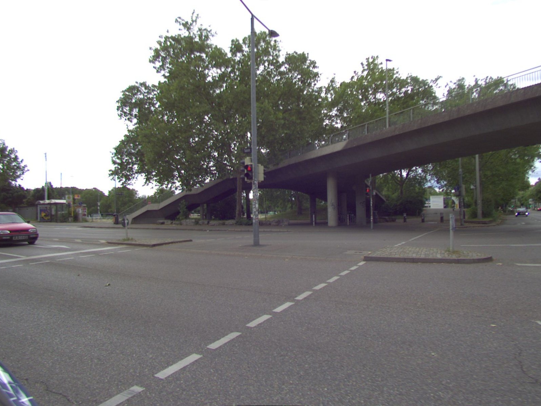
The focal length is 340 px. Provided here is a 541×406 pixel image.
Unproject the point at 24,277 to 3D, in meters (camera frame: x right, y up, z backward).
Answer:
(-5.66, -1.66, -7.70)

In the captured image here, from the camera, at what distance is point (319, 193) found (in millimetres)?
39271

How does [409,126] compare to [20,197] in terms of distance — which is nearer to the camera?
[409,126]

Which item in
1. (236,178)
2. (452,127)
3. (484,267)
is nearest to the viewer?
(484,267)

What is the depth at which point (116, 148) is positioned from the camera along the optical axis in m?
39.2

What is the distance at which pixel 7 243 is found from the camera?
14.4 metres

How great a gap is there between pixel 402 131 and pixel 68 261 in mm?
17644

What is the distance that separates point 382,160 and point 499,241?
35.3ft

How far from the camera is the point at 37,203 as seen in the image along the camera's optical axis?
45.9 metres

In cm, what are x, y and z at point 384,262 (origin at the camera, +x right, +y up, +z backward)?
(289, -145, -859)

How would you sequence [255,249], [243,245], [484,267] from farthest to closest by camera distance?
[243,245], [255,249], [484,267]

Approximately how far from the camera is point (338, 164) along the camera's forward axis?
2470cm

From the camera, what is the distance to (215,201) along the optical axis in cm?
3641

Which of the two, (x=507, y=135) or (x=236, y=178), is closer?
(x=507, y=135)

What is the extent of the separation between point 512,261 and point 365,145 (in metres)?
14.4

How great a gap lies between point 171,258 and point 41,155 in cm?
4415

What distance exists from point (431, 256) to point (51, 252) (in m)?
12.4

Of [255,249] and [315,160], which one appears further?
[315,160]

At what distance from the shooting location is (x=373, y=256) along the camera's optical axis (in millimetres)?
8793

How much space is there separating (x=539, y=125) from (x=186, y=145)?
21489 mm

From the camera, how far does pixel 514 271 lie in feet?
23.3

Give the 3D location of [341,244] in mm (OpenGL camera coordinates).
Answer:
(2805, -1590, -13402)

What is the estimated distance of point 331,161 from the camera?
2491 centimetres
